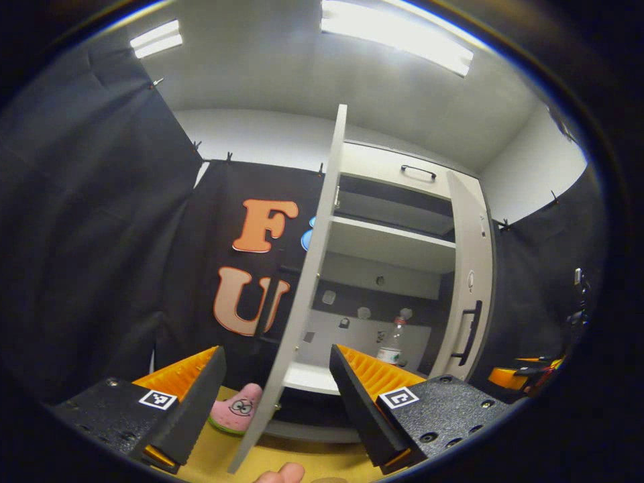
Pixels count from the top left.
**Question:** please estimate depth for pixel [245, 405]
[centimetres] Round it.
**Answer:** 40 centimetres

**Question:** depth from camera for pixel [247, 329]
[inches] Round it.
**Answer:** 31 inches

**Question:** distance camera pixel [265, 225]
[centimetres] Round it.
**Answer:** 96 centimetres

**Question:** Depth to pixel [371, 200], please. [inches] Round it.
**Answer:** 27 inches

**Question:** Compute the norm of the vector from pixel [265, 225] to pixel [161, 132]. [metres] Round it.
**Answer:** 0.68 metres

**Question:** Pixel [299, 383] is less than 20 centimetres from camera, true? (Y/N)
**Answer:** N

